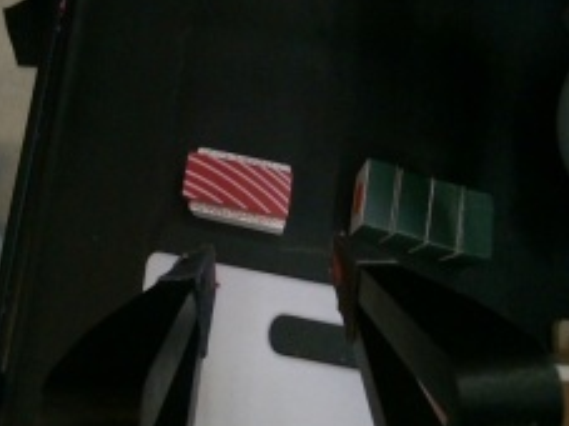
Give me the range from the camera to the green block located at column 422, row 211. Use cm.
Roughly 27.1 centimeters from the viewpoint.
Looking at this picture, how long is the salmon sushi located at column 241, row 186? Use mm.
I'd guess 75 millimeters.
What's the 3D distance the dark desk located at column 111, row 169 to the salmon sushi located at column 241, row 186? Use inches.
I get 4.3 inches.
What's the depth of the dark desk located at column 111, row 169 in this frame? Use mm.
That's 314 millimeters.
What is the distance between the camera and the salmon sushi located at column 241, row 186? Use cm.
28.3 centimeters from the camera.
